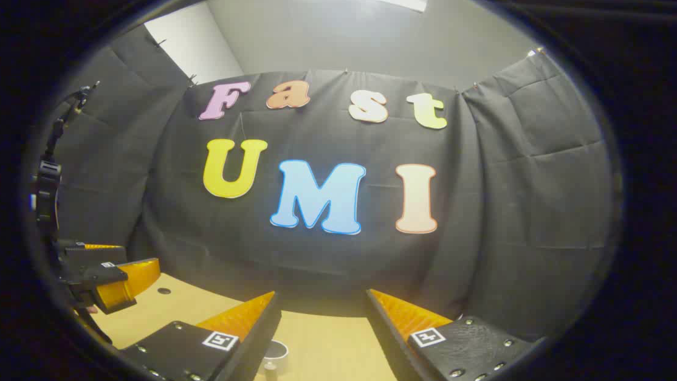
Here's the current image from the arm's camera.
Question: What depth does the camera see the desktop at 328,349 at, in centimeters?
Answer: 35.4

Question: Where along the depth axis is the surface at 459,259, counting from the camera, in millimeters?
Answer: 660

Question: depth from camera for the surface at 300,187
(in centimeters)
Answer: 78.4

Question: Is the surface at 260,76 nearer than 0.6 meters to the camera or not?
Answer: No.

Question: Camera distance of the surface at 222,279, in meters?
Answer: 0.652

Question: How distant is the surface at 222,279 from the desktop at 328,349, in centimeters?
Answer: 56.8

